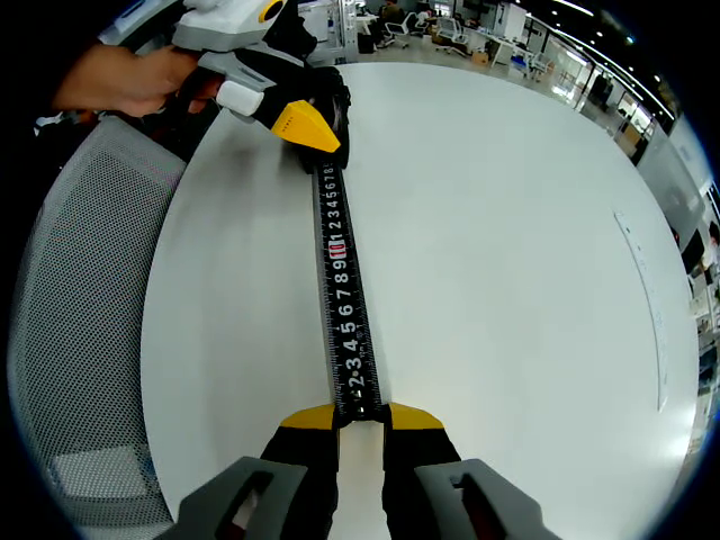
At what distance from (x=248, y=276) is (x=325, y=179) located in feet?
0.308

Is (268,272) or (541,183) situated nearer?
(268,272)

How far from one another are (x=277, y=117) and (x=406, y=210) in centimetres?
12.1

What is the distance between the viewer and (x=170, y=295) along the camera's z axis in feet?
0.516

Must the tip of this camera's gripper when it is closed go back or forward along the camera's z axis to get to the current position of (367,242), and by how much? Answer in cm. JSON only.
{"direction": "forward", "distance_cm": 3.8}

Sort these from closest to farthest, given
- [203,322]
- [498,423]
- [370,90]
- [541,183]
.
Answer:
[498,423] → [203,322] → [541,183] → [370,90]

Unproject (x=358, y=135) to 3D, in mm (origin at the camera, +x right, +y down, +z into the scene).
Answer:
(-5, -153, 208)

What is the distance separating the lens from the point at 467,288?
0.491 ft

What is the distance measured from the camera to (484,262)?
0.155 meters

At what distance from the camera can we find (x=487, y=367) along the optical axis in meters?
0.131

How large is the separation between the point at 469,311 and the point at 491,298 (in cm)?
2.0

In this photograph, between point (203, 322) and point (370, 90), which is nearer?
point (203, 322)

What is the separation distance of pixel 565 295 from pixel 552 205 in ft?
0.322

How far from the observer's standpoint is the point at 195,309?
0.152m

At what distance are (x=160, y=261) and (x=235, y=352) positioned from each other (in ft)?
0.446

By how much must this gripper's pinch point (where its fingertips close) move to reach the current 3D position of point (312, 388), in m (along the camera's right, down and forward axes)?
(-0.035, 0.000, 0.006)

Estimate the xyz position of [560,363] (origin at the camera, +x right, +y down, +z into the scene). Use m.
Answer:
(0.149, 0.059, 0.127)

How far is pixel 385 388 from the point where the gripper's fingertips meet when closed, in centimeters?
1.0

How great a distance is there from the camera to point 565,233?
0.536 ft

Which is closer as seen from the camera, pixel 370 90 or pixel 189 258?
pixel 189 258

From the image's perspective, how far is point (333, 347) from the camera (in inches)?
4.70

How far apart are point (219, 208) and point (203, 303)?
92mm

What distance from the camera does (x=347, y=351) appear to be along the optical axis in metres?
0.118

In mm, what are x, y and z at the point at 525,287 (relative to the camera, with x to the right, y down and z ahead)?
(121, 1, 148)

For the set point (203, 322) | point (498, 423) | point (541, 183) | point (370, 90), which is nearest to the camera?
point (498, 423)

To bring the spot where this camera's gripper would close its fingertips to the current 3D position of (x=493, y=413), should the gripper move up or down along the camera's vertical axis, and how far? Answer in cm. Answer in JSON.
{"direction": "down", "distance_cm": 2.0}

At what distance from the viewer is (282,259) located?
0.163 metres
